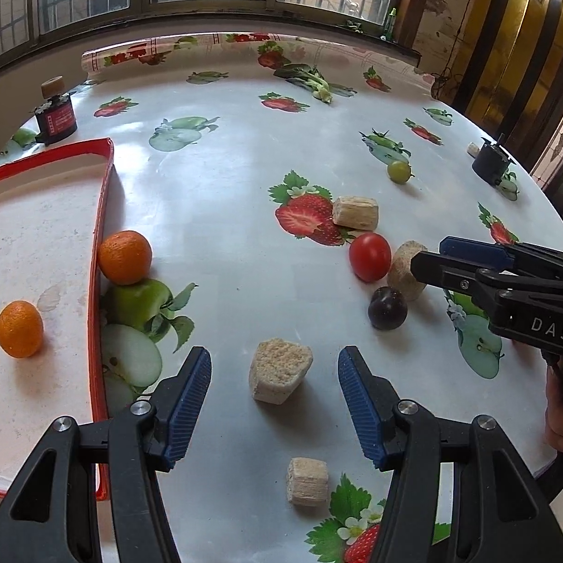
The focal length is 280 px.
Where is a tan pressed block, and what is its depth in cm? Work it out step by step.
Position in the image: (280, 369)
Opposite edges: (250, 364), (303, 379)
Span in pixels = √((303 - 250)² + (379 - 364)²) = 55 px
Physical span ≈ 2.6 cm
Distance = focal length · physical span / span in pixels = 280 · 2.6 / 55 = 13.2 cm
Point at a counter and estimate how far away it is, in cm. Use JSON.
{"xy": [241, 171], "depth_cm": 25.5}
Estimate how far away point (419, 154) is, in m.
0.350
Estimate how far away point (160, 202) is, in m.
0.219
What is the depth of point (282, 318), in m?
0.175
